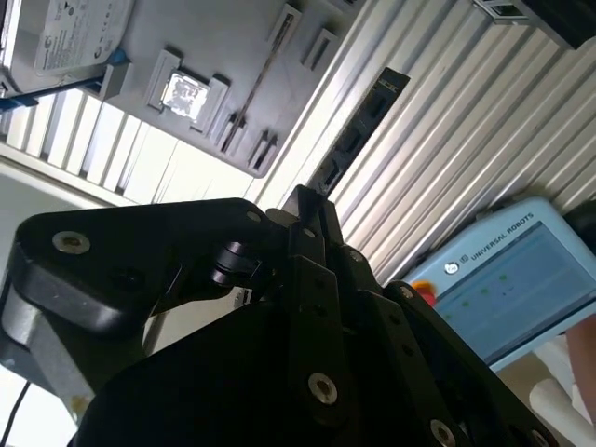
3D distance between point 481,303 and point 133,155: 44.6 cm
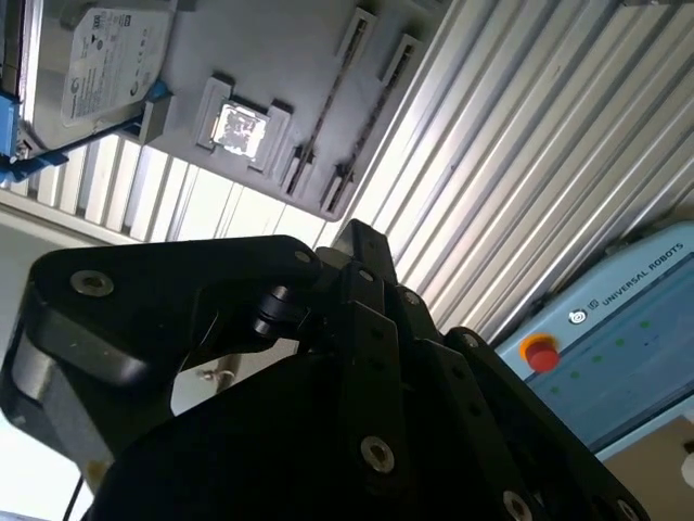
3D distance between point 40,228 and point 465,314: 41.1 cm
